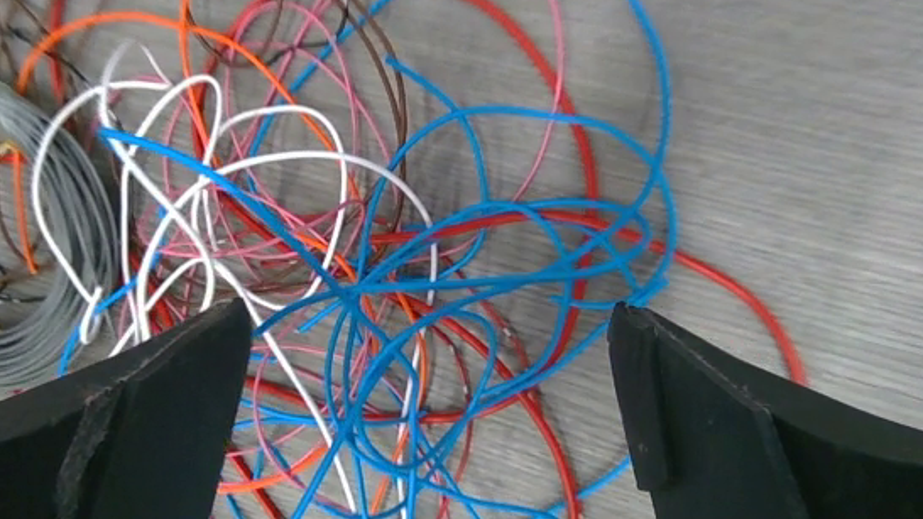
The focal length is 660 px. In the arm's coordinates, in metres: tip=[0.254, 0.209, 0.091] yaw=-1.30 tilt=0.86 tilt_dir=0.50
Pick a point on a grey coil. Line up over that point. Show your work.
Grey coil: pixel (17, 355)
Spot straight below the gripper: (485, 293)
Offset right in the picture ~ -0.177 m
Offset up in the picture ~ -0.029 m
Picture right, in the arm's axes = (cos(yaw), sin(yaw)) = (cos(-1.30), sin(-1.30)) = (0.267, -0.964)
Picture up, in the arm's axes = (-sin(yaw), cos(yaw)) = (0.964, 0.267)
Move = offset right * picture right + offset up * picture up = -0.177 * (0.267, -0.964) + (-0.029) * (0.964, 0.267) = (-0.075, 0.163) m
New position = tip + move = (0.254, 0.209) + (-0.075, 0.163) = (0.179, 0.372) m
Length of the move = sqrt((-0.075)**2 + 0.163**2) = 0.179 m
Lined up already (within 0.02 m)? 0.179 >= 0.02, so no
